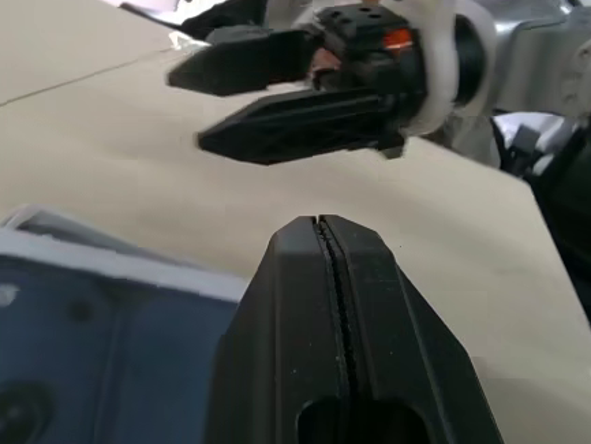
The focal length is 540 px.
Okay, the spot at pixel (363, 100) versus the spot at pixel (284, 271): which one's closer to the camera? The spot at pixel (284, 271)
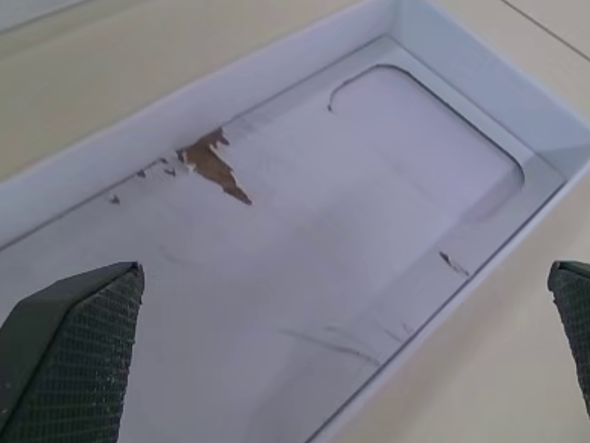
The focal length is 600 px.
Okay, the spot at pixel (370, 440) versus the spot at pixel (432, 44): which one's closer to the camera? The spot at pixel (370, 440)
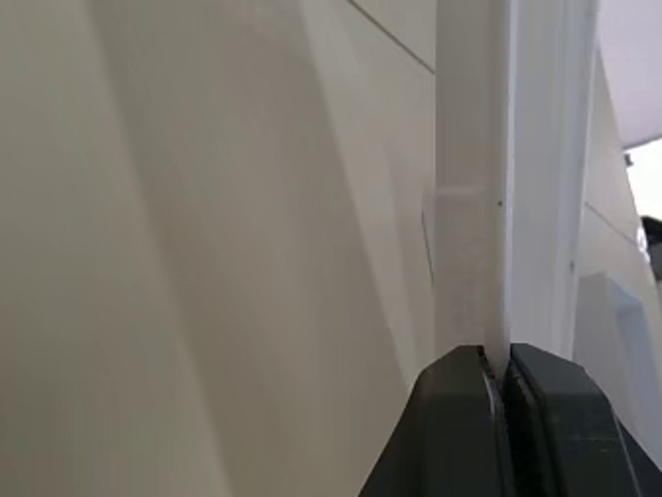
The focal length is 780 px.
Okay, the spot at pixel (576, 85) versus the spot at pixel (75, 139): which one's closer to the camera? The spot at pixel (576, 85)
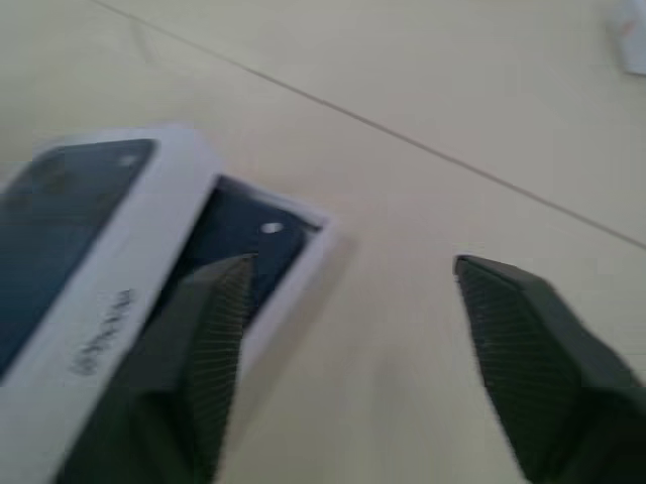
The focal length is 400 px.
Okay, the spot at pixel (349, 127) versus the spot at pixel (140, 155): which one's closer to the camera? The spot at pixel (140, 155)
